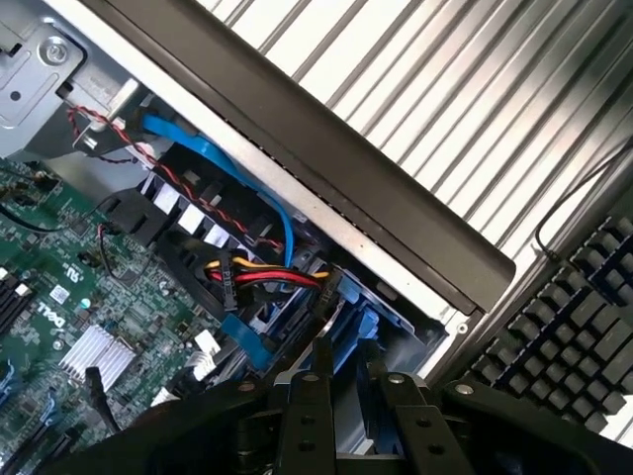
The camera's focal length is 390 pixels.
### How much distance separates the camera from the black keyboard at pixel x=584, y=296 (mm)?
~332 mm.

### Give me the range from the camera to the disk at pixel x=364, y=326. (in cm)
~21.5 cm.

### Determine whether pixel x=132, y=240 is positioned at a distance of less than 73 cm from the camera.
Yes.

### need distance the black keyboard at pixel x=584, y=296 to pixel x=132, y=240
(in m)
~0.390 m.

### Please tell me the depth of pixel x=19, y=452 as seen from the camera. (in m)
~0.320 m.

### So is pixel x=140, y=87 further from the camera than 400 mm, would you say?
No.

